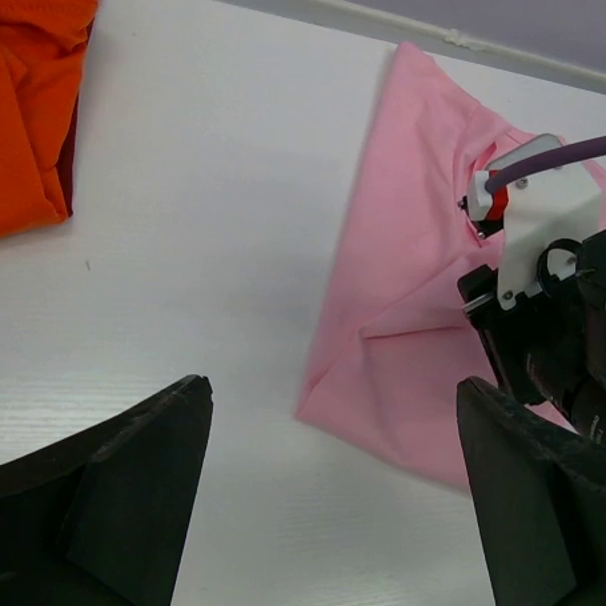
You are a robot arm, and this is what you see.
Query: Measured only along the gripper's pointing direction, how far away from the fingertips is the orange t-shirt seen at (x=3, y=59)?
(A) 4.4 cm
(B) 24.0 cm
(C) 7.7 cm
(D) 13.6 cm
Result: (B) 24.0 cm
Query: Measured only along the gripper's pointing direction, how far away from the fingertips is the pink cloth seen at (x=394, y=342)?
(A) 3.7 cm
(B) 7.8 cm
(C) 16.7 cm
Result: (C) 16.7 cm
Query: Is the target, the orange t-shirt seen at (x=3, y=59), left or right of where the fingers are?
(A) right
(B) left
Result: (B) left
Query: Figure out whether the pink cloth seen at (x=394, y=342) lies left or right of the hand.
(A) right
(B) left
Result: (A) right
